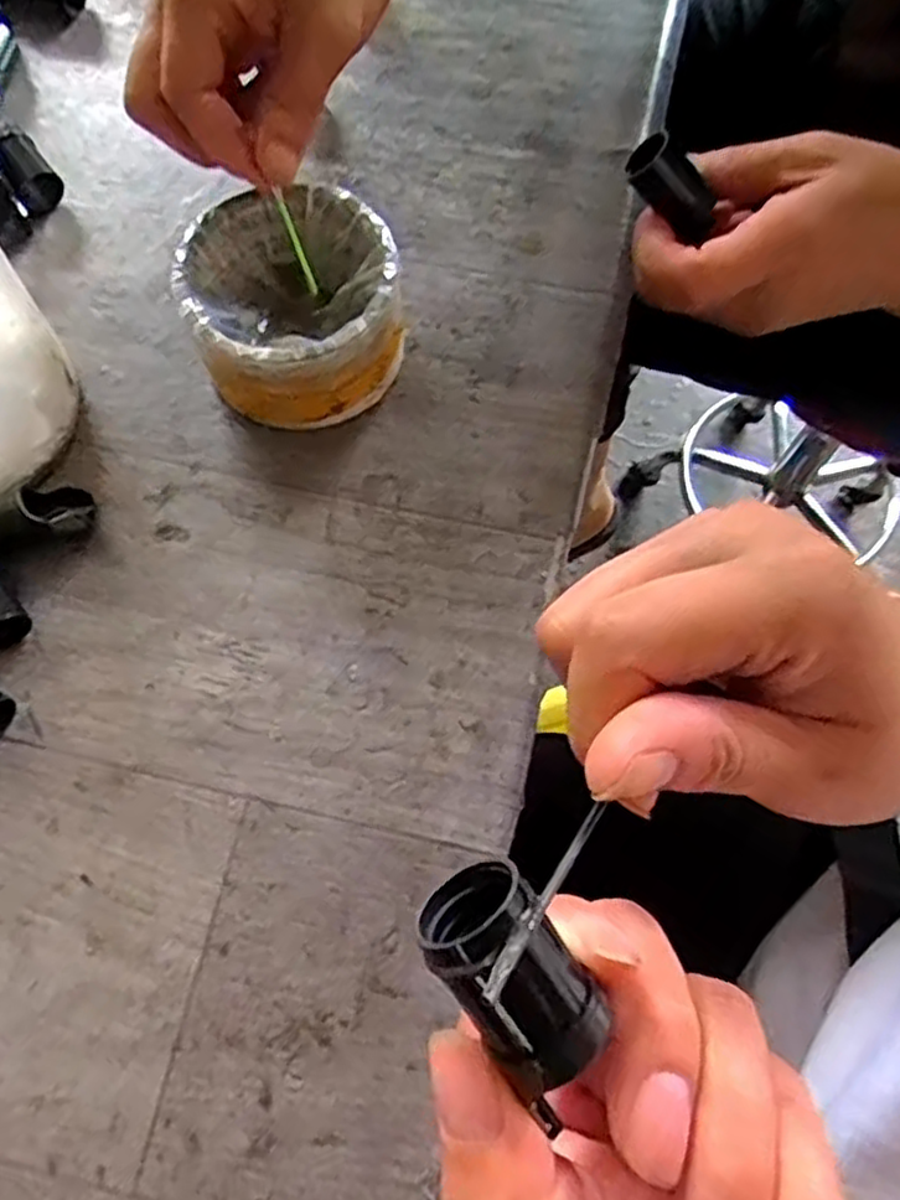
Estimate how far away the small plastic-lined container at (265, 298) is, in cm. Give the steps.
Edge pixels: (298, 183), (298, 431)
True span ≈ 10.2 cm
Span in the image = 431 - 183 = 248 px
Focal length ≈ 830 px
Depth = focal length × true span / span in the image = 830 × 10.2 / 248 = 34.1 cm
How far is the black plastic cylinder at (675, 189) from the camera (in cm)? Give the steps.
Edge pixels: (636, 148), (711, 232)
True span ≈ 4.3 cm
Span in the image = √((711 - 636)² + (232 - 148)²) = 113 px
Depth = focal length × true span / span in the image = 830 × 4.3 / 113 = 31.6 cm
